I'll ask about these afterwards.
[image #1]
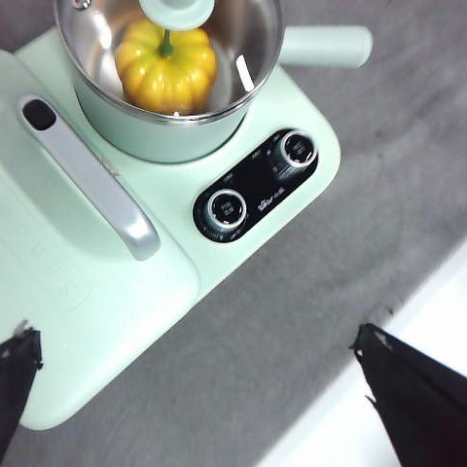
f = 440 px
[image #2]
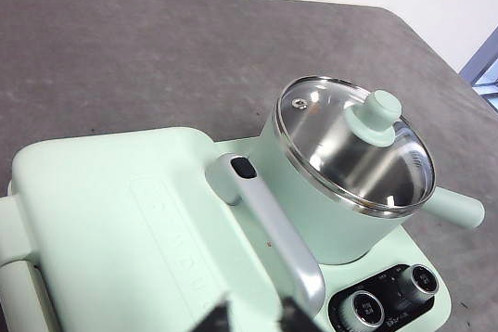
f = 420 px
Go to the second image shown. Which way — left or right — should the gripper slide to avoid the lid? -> left
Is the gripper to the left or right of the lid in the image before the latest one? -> right
